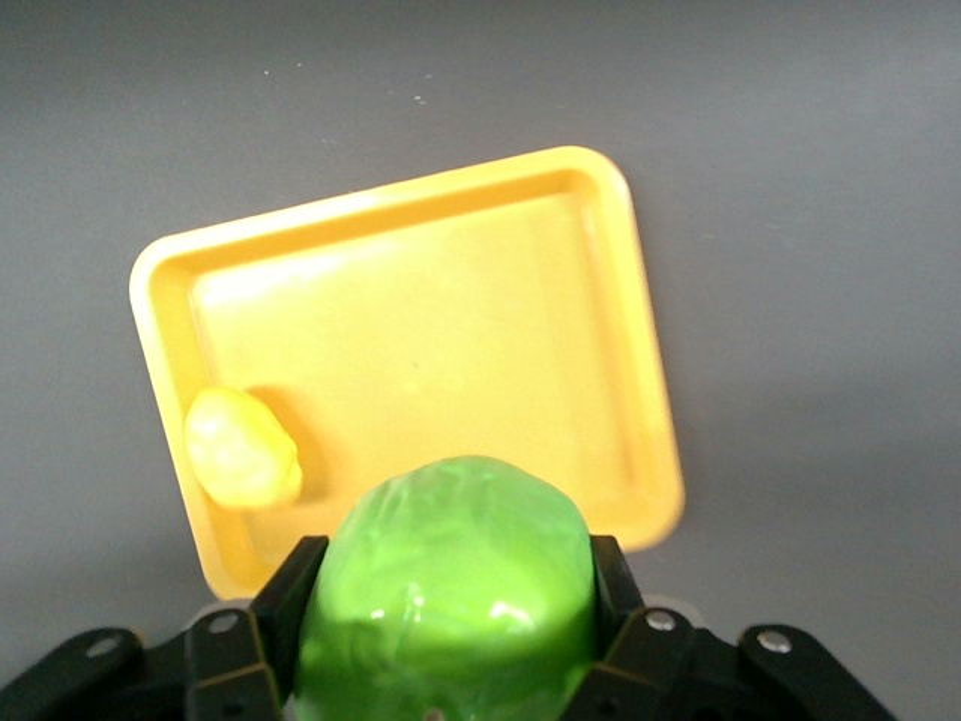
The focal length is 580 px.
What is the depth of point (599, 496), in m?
0.398
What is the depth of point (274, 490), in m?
0.366
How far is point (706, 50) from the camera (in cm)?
37.3
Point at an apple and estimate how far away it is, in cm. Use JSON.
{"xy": [445, 595], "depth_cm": 10.2}
